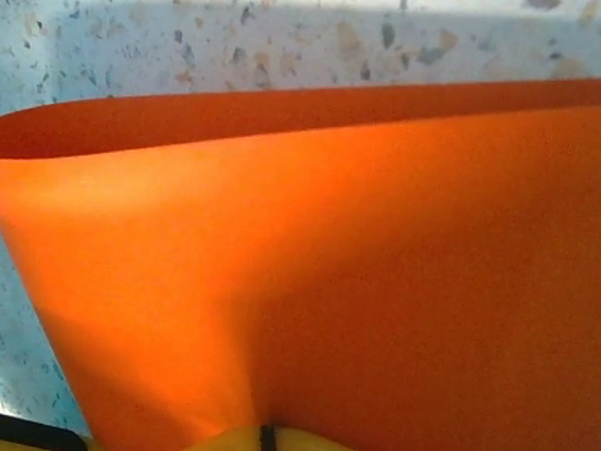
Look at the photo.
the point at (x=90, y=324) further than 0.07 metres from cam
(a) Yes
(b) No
a

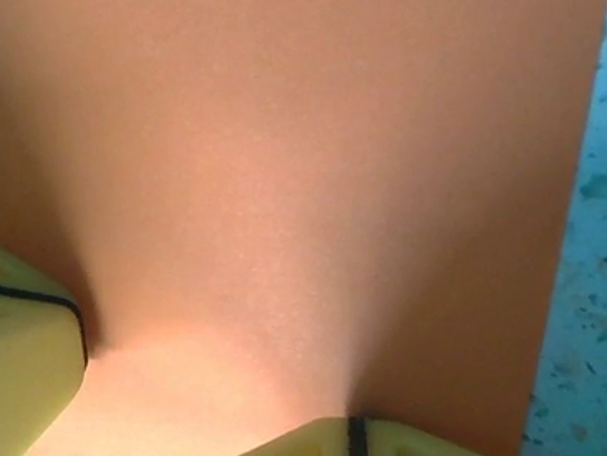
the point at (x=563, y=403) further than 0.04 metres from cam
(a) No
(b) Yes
b

